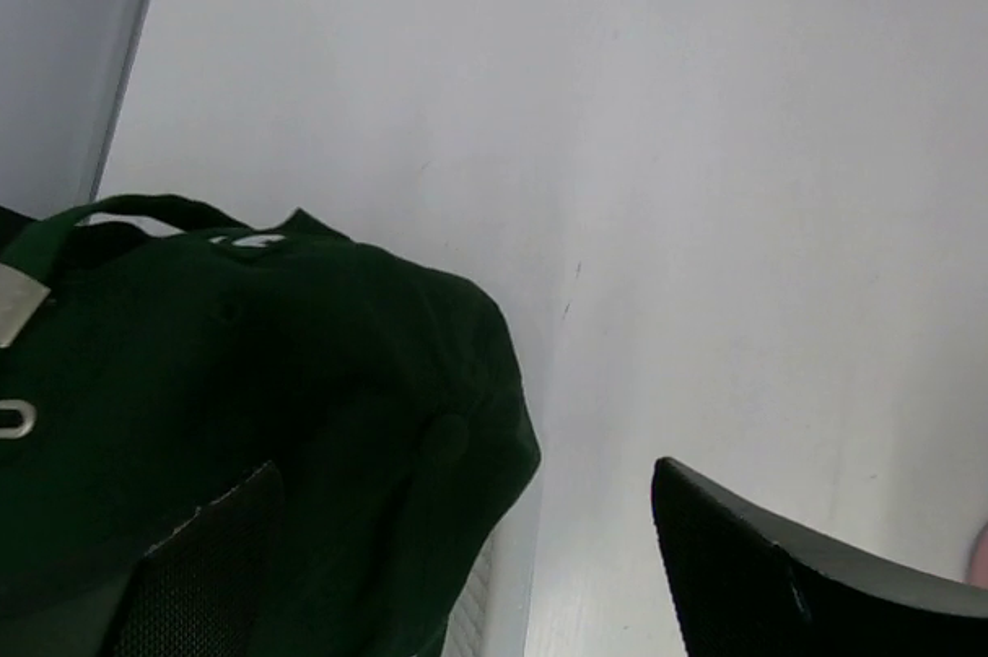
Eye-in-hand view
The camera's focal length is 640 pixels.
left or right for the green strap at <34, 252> left
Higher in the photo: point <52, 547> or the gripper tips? the gripper tips
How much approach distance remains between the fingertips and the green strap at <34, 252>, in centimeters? approx. 6.5 cm
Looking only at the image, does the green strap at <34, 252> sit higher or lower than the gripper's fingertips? higher
